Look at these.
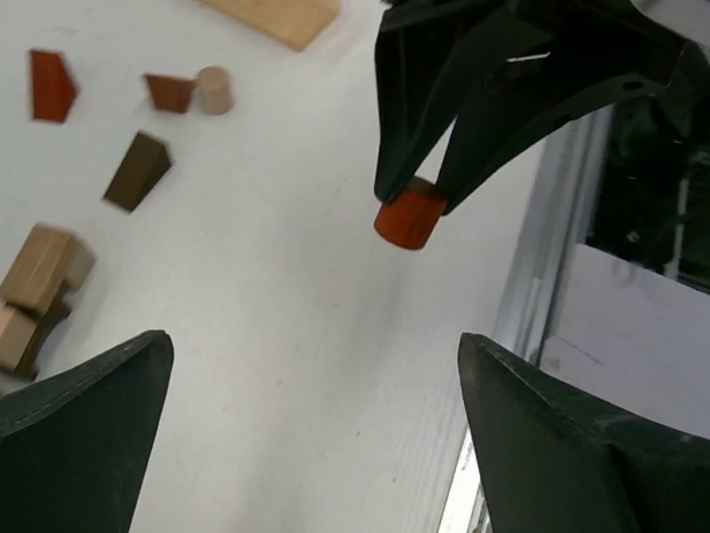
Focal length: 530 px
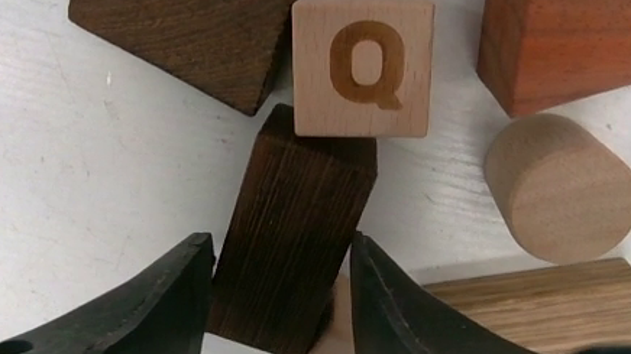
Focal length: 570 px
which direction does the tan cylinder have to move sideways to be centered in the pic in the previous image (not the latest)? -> right
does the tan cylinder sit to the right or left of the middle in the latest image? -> right
